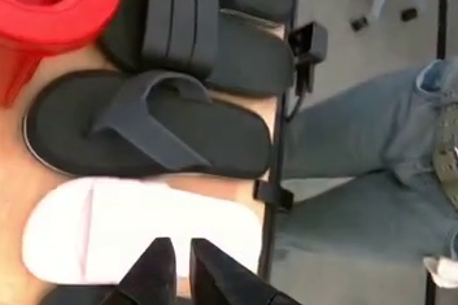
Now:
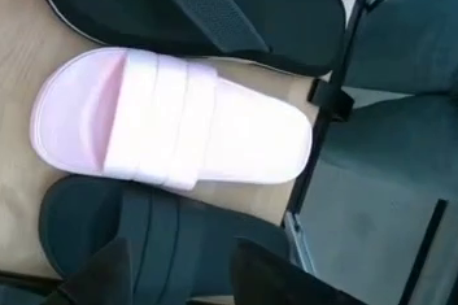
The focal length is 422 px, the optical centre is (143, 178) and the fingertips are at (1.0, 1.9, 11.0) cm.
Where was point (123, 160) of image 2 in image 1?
[101, 266]
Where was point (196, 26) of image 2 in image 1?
[146, 154]
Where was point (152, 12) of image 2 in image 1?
[111, 148]
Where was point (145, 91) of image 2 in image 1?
[113, 208]
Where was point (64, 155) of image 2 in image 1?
[51, 269]
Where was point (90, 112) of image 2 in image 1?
[69, 231]
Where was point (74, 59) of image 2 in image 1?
[53, 190]
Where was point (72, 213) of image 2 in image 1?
out of view
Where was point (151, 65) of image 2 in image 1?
[115, 187]
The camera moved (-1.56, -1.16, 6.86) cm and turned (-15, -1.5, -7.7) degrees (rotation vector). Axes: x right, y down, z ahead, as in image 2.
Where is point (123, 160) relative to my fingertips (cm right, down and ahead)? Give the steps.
In image 1: (101, 266)
Lens distortion: small
With the camera's turn undone = (101, 266) rotated by (15, 1.5, 7.7) degrees = (109, 149)
Parallax in x = 109 - 123 = -14 px
Pixels from centre = 109 - 143 = -34 px
Depth = (focal length * move right - pixels from centre * move ahead) / parallax = (422 * (-1.56) - (-34) * 6.86) / (-14) = (-658.32 - (-233.24)) / (-14) = -425.08 / (-14) = 30.4 cm
Right of the camera = (x - centre x) * depth / focal length = (123 - 143) * 30.4 / 422 = -1.4 cm
Down from the camera = (y - centre y) * depth / focal length = (160 - 178) * 30.4 / 422 = -1.3 cm
From the fingertips = (right, down, depth) - fingertips = (-1.4, -1.3, 30.4) - (1.0, 1.9, 11.0) = (-2.4, -3.2, 19.4) cm
Between the fingers? no
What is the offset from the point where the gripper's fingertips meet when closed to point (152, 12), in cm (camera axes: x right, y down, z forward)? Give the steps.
In image 1: (111, 148)
Lens distortion: small
With the camera's turn undone = (111, 148) rotated by (15, 1.5, 7.7) degrees = (133, 29)
Parallax in x = 133 - 152 = -19 px
Pixels from centre = 133 - 143 = -10 px
Depth = (focal length * move right - pixels from centre * move ahead) / parallax = (422 * (-1.56) - (-10) * 6.86) / (-19) = (-658.32 - (-68.6)) / (-19) = -589.72 / (-19) = 31.0 cm
Right of the camera = (x - centre x) * depth / focal length = (152 - 143) * 31.0 / 422 = 0.7 cm
Down from the camera = (y - centre y) * depth / focal length = (12 - 178) * 31.0 / 422 = -12.2 cm
From the fingertips = (right, down, depth) - fingertips = (0.7, -12.2, 31.0) - (1.0, 1.9, 11.0) = (-0.3, -14.1, 20.0) cm
Between the fingers? no
